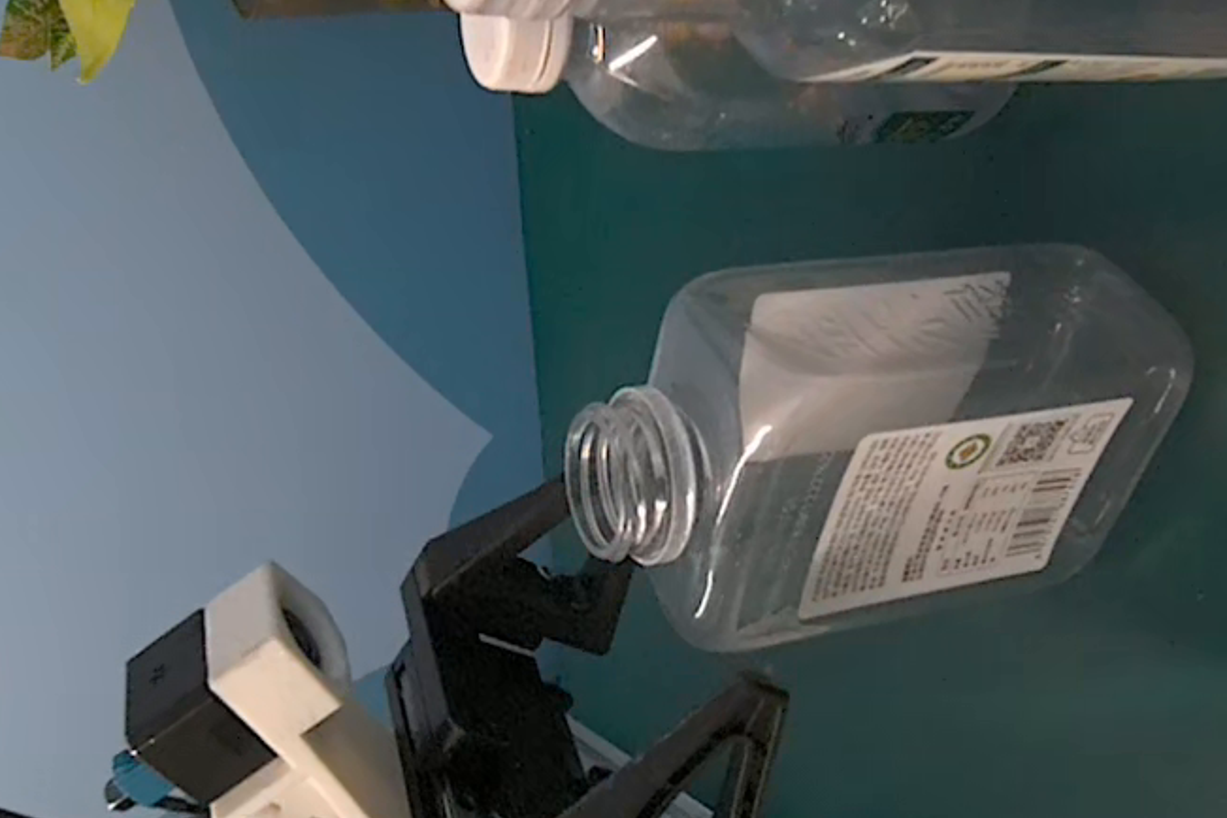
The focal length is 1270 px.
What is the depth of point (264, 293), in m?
0.782
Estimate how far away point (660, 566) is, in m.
0.319
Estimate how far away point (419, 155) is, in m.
0.819
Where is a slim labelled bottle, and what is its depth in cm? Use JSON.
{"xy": [884, 436], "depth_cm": 30.8}
